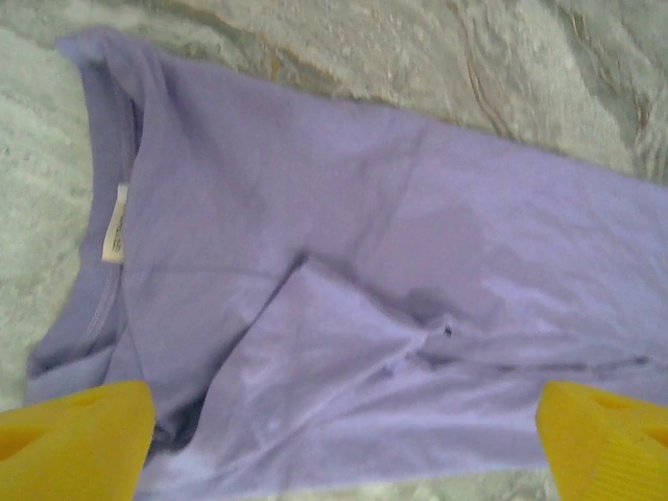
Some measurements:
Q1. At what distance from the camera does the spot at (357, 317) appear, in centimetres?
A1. It's about 26.6 cm away.

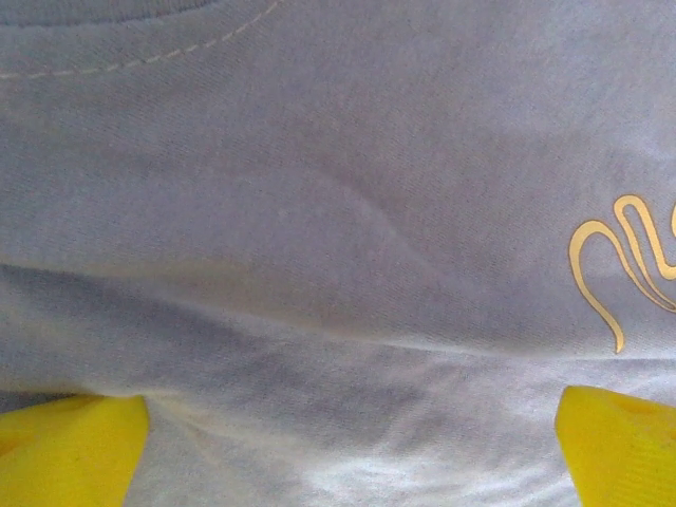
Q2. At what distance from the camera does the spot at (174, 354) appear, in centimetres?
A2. It's about 9.2 cm away.

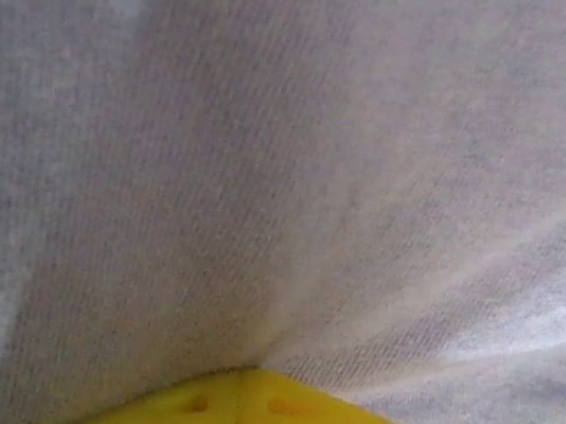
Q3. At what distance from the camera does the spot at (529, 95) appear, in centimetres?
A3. It's about 9.7 cm away.

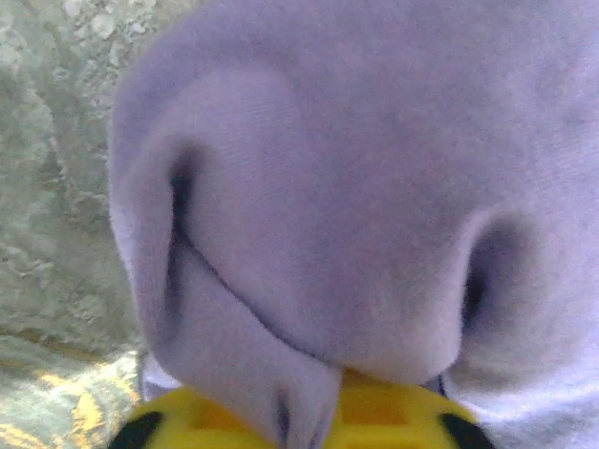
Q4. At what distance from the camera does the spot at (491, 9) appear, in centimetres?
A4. It's about 9.3 cm away.

